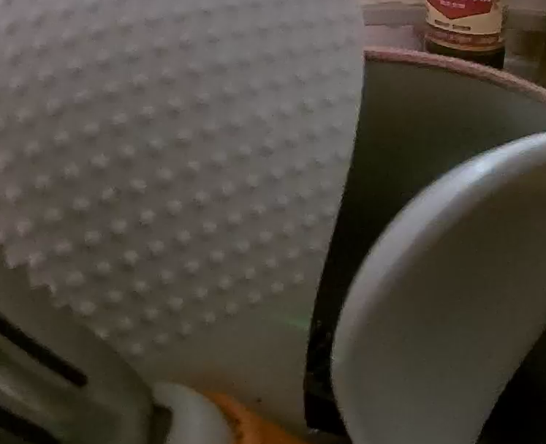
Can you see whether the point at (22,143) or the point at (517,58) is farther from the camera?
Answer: The point at (517,58).
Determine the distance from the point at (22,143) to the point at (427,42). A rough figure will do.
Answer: 33 cm.
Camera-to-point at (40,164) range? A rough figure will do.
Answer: 4 cm.
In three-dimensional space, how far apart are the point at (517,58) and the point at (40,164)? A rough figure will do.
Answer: 40 cm.
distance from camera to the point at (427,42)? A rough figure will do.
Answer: 31 cm.
